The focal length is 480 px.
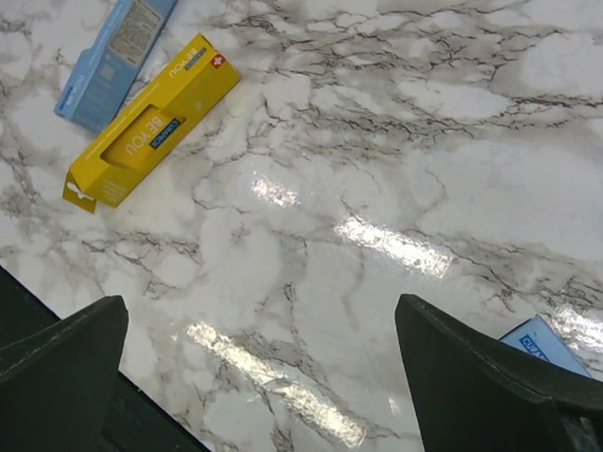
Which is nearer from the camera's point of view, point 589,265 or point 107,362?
point 107,362

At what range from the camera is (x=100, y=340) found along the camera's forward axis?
0.124 meters

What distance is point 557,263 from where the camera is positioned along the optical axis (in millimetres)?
279

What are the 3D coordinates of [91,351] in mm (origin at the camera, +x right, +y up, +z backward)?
(-54, -32, -119)

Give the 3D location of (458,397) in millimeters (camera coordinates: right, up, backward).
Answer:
(32, -35, -98)

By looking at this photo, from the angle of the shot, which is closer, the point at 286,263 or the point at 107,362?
the point at 107,362

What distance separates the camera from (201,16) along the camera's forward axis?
17.24 inches

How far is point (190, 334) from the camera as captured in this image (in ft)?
1.158

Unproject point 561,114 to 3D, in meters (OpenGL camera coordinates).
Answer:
(0.159, 0.068, -0.301)

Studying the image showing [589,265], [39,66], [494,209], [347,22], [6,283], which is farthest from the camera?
[39,66]

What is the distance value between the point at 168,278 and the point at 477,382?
0.317m

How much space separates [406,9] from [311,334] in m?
0.247

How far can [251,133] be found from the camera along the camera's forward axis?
0.382 meters

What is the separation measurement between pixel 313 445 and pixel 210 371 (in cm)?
9.0

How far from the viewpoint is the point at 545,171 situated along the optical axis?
0.966ft

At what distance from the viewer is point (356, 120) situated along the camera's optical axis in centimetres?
35.1

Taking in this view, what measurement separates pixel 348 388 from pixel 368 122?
18.4 centimetres

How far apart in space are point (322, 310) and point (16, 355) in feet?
0.792

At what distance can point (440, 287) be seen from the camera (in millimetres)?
298

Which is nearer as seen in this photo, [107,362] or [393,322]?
[107,362]

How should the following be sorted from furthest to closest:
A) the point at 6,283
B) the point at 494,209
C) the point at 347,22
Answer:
1. the point at 6,283
2. the point at 347,22
3. the point at 494,209

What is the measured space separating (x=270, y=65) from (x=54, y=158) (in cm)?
23.9

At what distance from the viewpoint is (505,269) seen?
0.943 ft
